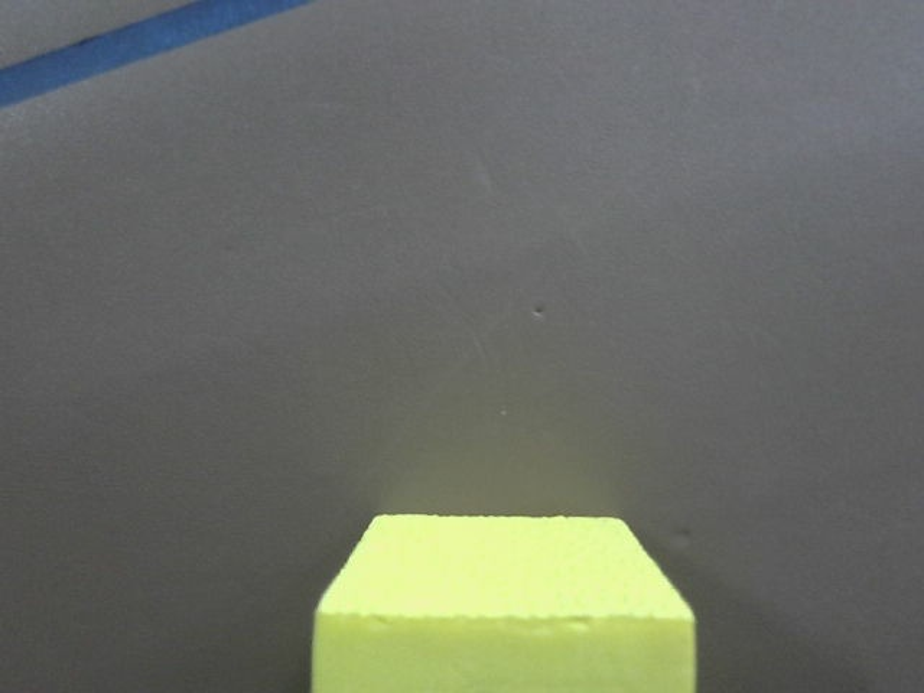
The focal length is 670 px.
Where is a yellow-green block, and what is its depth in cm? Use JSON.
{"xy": [443, 605], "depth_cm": 11.0}
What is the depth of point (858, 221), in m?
0.163
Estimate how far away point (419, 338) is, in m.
0.167
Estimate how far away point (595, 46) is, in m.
0.167
